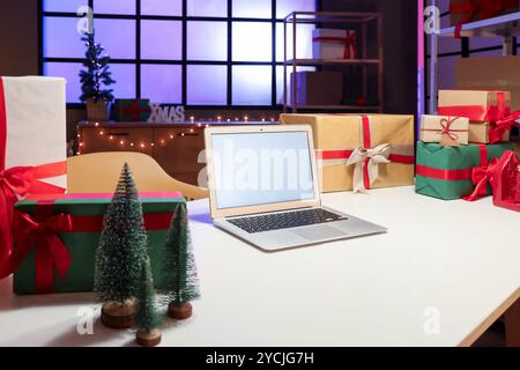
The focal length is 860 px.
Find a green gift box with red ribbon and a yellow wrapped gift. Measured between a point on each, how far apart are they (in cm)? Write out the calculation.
Green gift box with red ribbon: pixel (76, 238), depth ~ 154.6 cm
Yellow wrapped gift: pixel (361, 149), depth ~ 245.7 cm
Offset across the image ~ 64.9 cm
Depth offset = 245.7 - 154.6 = 91.1 cm
Distance = sqrt(offset across the image**2 + depth offset**2) = sqrt(64.9**2 + 91.1**2) = 111.9 cm
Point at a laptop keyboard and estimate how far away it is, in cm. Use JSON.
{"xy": [284, 220], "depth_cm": 200.4}
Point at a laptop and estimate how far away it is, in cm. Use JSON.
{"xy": [272, 187], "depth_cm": 210.8}
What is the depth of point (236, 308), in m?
1.52
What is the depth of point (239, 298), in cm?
155.3
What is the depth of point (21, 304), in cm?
151.6
